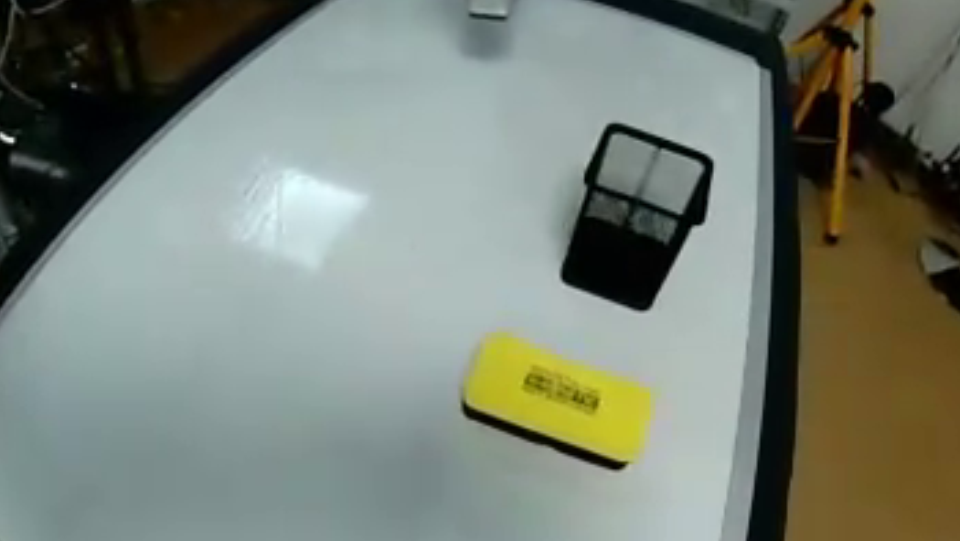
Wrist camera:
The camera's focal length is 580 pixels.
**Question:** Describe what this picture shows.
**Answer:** A glossy white surface with a dark border holds a black mesh holder and a yellow eraser, with a yellow tripod standing on the brown floor behind it.

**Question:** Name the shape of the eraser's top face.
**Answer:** A rounded rectangle

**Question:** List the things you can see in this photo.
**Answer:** A yellow whiteboard eraser, a black mesh pen holder, a white tabletop with a dark edge and a yellow tripod are in view.

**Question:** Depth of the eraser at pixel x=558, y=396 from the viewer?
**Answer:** 34.2 cm

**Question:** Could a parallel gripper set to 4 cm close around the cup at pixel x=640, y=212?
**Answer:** no

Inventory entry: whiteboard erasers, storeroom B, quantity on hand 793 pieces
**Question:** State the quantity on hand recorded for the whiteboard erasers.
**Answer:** The recorded quantity on hand is 793 pieces.

